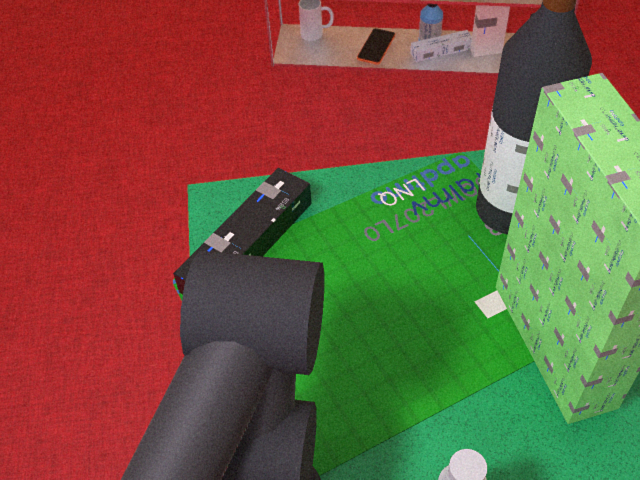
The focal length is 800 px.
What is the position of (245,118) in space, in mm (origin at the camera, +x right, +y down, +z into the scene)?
(-214, -349, 2307)

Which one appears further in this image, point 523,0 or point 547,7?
point 523,0

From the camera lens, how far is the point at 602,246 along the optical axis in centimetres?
64.5

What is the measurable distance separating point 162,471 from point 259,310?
129mm

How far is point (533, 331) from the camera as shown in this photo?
0.833 metres

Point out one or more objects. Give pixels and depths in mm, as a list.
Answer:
- bottle (516, 99): 805 mm

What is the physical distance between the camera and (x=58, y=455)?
5.553ft

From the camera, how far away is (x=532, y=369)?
33.40 inches

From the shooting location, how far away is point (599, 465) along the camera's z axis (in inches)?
30.75

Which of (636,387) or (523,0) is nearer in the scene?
(636,387)

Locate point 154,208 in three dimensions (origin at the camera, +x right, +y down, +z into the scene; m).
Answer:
(-0.435, -0.083, 2.109)

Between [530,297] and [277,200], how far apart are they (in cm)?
31.6

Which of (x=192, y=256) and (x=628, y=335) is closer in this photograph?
(x=628, y=335)

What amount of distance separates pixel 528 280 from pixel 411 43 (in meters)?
1.719

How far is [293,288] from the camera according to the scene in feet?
1.865

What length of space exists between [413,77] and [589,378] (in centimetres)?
176.6

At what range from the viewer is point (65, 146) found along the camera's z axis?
2266 mm

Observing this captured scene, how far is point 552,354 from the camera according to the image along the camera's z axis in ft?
2.622
